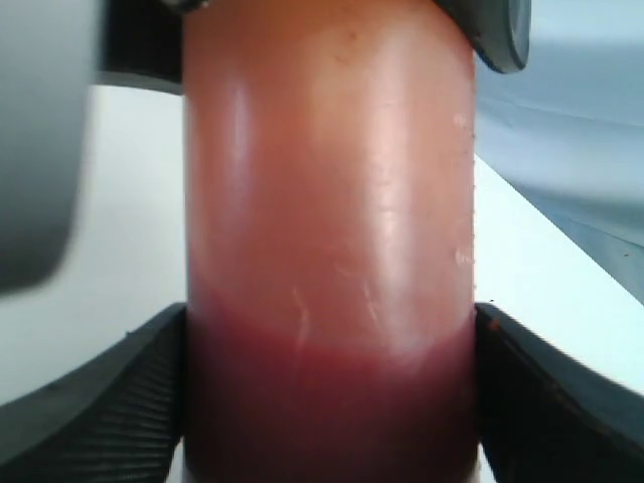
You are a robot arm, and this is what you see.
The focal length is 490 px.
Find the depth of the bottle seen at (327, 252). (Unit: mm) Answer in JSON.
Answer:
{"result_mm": 87}
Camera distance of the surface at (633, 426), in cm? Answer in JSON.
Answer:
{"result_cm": 6.4}
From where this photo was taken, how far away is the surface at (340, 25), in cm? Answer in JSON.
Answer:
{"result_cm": 8.5}
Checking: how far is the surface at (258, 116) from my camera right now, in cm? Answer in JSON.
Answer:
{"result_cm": 8.7}
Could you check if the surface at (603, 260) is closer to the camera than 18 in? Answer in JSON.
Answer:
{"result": false}
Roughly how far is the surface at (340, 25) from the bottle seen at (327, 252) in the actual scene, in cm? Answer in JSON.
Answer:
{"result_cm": 3.9}
